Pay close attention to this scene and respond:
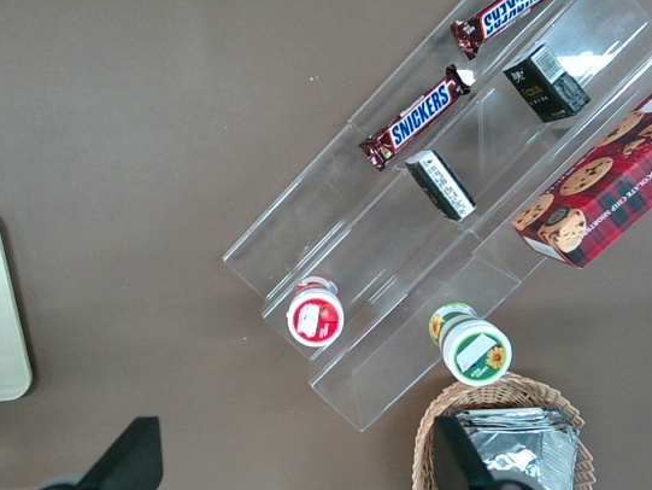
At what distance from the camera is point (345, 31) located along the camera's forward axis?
565mm

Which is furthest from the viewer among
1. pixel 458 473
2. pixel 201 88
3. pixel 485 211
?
pixel 201 88

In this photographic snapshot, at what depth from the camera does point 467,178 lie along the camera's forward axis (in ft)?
1.93

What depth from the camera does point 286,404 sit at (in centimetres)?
62.9

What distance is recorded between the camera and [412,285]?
1.800ft

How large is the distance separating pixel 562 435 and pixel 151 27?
0.67 metres

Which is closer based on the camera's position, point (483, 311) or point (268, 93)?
point (483, 311)

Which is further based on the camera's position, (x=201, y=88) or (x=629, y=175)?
(x=201, y=88)

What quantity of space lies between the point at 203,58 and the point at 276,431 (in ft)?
1.56

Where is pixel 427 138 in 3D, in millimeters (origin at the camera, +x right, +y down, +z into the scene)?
(121, -127, 572)

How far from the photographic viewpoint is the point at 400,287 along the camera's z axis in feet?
1.94

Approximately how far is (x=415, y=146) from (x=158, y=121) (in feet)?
1.00

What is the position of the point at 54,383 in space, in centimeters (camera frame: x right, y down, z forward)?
(-35.2, 18.0, 62.5)

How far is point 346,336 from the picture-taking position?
0.58 m

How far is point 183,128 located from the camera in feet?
1.89

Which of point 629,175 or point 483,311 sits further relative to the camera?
point 483,311

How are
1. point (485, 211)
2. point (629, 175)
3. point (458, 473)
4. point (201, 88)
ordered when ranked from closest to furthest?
point (458, 473) < point (629, 175) < point (485, 211) < point (201, 88)

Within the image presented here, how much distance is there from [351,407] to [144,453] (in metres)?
0.43

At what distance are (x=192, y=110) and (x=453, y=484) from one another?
1.775ft

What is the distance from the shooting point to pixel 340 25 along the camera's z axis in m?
0.56

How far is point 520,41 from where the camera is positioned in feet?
1.75

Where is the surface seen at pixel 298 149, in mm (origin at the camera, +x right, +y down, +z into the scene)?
(-34, -117, 585)

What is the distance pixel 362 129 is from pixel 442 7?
6.52 inches
